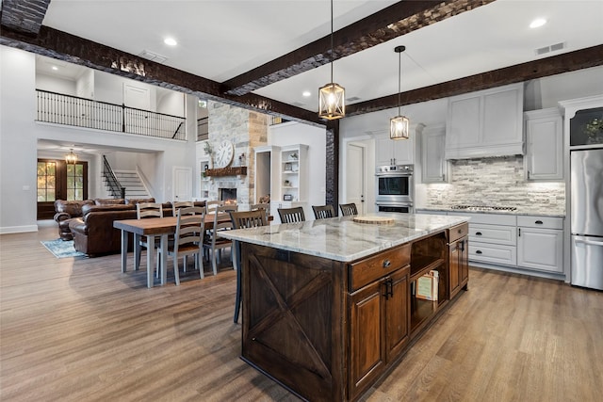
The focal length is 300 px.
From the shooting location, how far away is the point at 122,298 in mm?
3389

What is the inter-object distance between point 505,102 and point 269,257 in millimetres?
4470

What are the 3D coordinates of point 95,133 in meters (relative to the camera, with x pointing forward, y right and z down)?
(9.09, -6.20, -2.04)

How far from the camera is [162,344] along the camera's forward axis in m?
2.42

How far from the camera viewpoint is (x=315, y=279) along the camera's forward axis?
172 cm

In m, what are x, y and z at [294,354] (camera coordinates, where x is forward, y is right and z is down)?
(1.86, -0.04, 0.95)

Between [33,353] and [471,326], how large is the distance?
359 centimetres

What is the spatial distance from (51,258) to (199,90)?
3.93 m

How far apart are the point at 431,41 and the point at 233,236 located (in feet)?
10.5

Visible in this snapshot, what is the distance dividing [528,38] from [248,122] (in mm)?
7203

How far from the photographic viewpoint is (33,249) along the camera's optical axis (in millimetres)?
5977

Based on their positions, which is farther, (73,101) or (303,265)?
(73,101)

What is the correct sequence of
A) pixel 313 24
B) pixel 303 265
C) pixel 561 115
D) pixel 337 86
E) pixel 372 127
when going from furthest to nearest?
pixel 372 127 → pixel 561 115 → pixel 313 24 → pixel 337 86 → pixel 303 265

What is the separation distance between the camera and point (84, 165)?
12516mm

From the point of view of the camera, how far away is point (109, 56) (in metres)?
3.58

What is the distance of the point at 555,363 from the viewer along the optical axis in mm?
2150

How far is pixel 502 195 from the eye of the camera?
15.9 feet

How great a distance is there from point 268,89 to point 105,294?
3.84 m

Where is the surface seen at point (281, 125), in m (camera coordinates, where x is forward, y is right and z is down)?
(8.83, -0.59, -2.21)

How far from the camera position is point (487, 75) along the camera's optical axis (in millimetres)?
4375

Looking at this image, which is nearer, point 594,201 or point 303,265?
point 303,265

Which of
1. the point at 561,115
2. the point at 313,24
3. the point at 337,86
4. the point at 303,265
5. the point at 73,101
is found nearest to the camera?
the point at 303,265

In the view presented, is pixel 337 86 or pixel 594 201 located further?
pixel 594 201
